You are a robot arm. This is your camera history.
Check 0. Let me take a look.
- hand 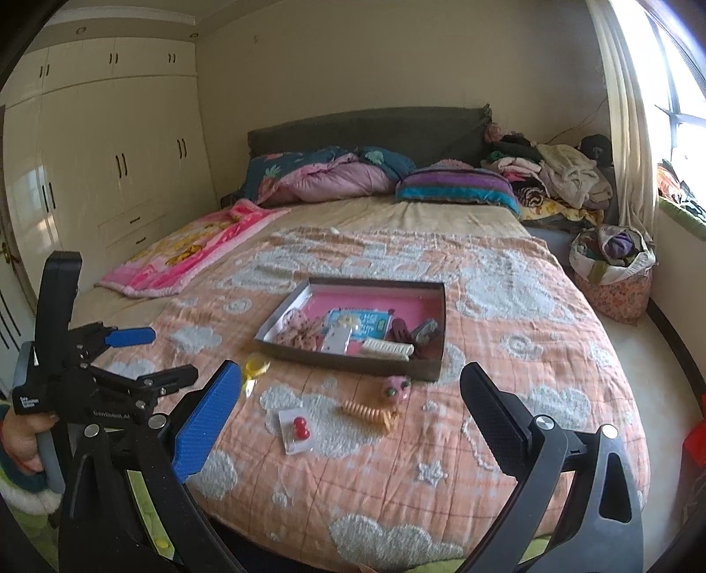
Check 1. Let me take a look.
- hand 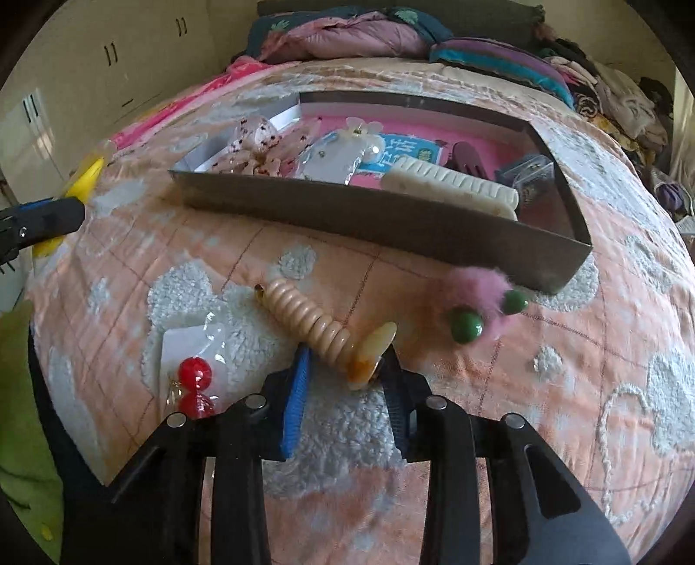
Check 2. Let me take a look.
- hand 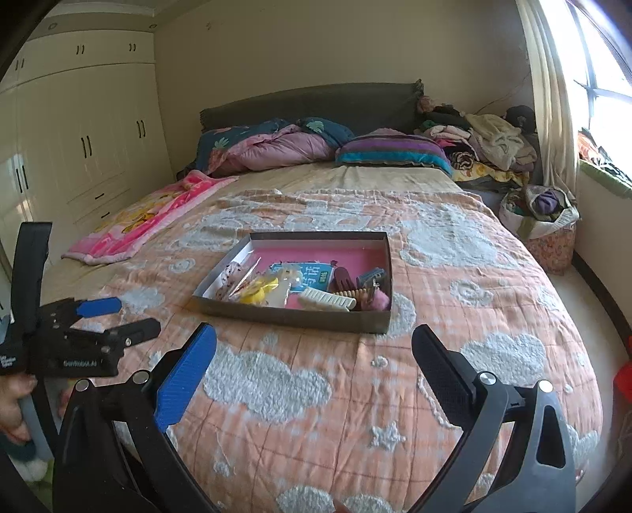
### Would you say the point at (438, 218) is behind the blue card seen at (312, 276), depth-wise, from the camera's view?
Yes

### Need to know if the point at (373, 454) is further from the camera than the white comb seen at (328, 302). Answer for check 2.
No

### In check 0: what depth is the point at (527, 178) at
4.3 feet

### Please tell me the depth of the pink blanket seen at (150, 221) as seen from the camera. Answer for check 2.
2.6 feet

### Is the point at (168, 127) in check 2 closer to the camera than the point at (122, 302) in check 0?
No

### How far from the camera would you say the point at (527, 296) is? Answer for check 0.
1.6 feet

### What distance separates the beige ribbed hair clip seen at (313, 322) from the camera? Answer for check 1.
0.4 feet

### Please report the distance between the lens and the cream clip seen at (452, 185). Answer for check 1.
0.4 feet

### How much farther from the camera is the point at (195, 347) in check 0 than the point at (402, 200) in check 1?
1.2 feet

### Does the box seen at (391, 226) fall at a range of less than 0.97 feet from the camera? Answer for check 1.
Yes

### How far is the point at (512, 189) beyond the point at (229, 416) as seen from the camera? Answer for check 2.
3.1 feet

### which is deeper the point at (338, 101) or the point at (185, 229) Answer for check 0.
The point at (338, 101)

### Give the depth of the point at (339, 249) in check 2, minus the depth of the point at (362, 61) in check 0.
-4.1 feet

